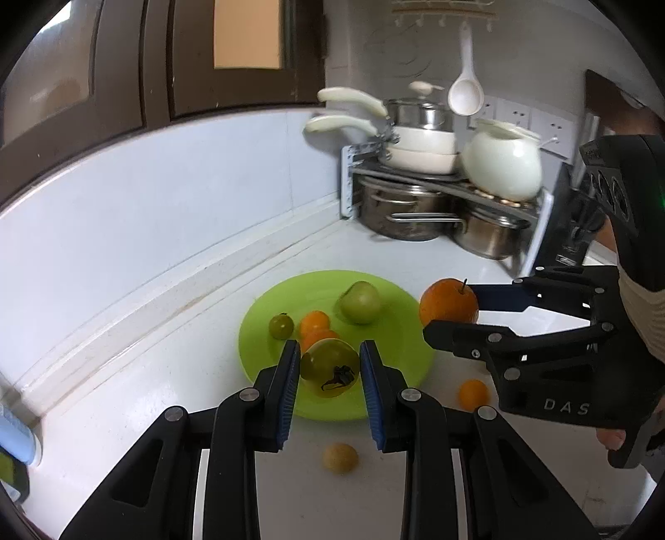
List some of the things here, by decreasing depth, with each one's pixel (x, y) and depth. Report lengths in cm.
1. stainless steel pot: [381, 199]; 43.5 cm
2. white frying pan: [395, 156]; 42.4 cm
3. stainless steel pot: [484, 232]; 41.2 cm
4. stainless steel pot: [413, 112]; 37.5 cm
5. white ceramic pot: [502, 159]; 29.5 cm
6. green plate: [397, 333]; 28.8 cm
7. green pear: [361, 303]; 28.3 cm
8. small brown round fruit: [340, 458]; 16.5 cm

